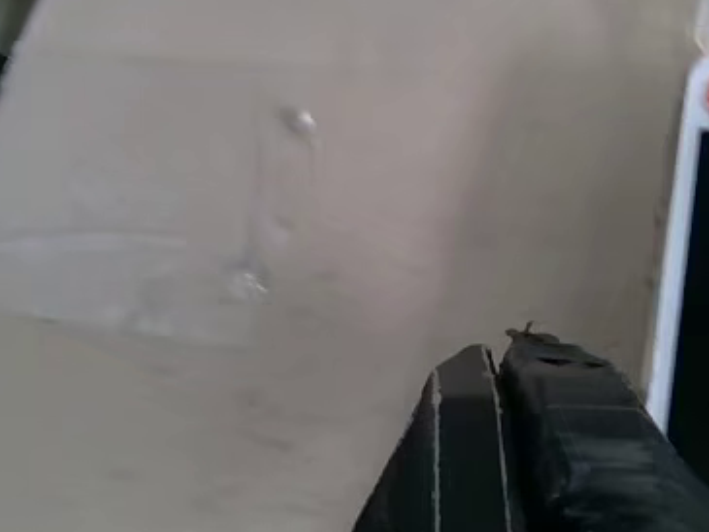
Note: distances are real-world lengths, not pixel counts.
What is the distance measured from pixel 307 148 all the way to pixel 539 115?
4.1cm

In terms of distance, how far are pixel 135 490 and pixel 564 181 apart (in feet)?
0.275

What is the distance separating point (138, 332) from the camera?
0.404 ft

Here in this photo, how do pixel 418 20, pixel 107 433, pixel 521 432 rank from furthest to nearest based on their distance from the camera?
pixel 418 20 > pixel 107 433 > pixel 521 432

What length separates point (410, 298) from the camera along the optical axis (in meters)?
0.123

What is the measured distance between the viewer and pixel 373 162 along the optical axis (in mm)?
134

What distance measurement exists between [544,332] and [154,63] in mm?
86

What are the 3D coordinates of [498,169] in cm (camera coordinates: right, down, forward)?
(2.5, -1.6, 13.1)

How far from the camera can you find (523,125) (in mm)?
134

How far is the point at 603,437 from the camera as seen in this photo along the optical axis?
2.42 inches

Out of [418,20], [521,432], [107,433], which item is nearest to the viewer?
[521,432]

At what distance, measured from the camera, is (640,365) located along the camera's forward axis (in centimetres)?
11.3

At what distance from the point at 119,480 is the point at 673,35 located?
0.402ft

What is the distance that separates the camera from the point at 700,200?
0.115m

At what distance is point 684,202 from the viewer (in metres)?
0.115

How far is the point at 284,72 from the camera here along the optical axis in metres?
0.142

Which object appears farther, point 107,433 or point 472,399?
point 107,433

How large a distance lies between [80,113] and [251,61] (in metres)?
0.032

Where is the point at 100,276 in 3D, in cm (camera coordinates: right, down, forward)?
(-4.1, 0.2, 12.9)

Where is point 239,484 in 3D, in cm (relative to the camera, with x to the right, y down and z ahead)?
(-1.7, 3.2, 11.2)

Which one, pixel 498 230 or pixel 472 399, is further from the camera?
pixel 498 230

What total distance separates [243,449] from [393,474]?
0.050 m
